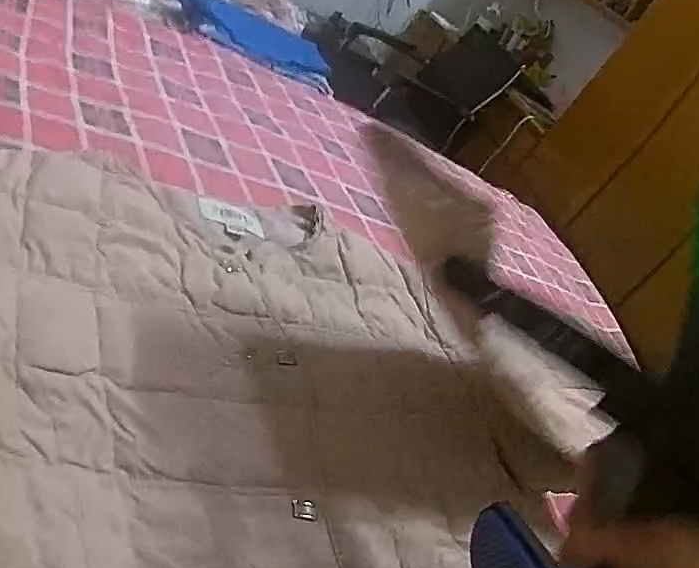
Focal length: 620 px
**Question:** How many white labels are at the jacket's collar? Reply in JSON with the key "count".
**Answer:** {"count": 1}

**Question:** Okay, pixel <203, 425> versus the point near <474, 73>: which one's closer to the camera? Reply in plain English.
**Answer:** Of the point near <474, 73> and pixel <203, 425>, the one nearer the lens is pixel <203, 425>.

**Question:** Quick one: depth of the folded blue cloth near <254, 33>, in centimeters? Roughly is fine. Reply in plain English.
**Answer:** The range from the camera to the folded blue cloth near <254, 33> is 166 cm.

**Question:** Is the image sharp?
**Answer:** No, it is rather soft, with blur around the dark object on the right.

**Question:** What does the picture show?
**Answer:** A beige quilted jacket is spread out on a bed with a pink checked cover, with a cluttered area and wooden furniture behind it.

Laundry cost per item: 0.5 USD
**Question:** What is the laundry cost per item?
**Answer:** 0.5 USD

